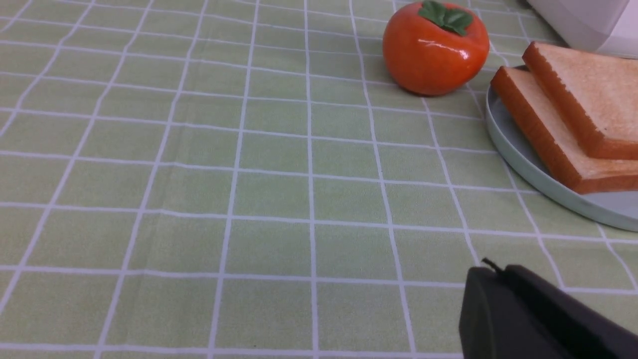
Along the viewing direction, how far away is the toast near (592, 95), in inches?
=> It's 13.2 in away.
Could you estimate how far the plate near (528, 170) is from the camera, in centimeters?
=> The camera is 30.6 cm from the plate near (528, 170).
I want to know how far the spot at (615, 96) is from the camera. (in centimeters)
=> Estimated at 34.4 cm.
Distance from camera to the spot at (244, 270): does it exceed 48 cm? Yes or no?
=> no
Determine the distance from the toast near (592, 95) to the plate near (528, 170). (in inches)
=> Looks like 3.5 in.
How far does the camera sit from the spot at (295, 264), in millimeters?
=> I'd estimate 238 mm.
